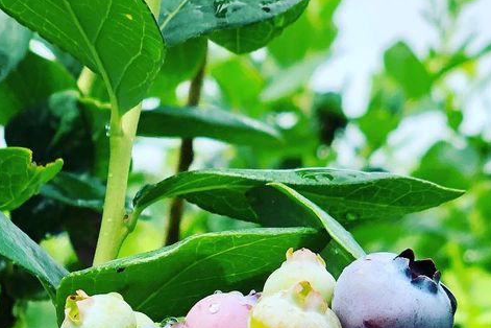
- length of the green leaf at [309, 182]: 4 cm
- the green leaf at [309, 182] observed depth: 19 cm
